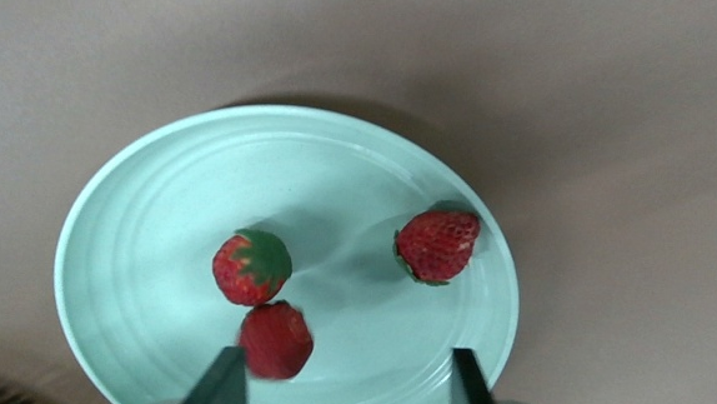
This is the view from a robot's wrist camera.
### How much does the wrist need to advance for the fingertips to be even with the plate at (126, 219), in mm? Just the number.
42

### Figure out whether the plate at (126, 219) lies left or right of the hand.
left

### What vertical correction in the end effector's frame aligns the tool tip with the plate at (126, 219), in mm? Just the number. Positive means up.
44

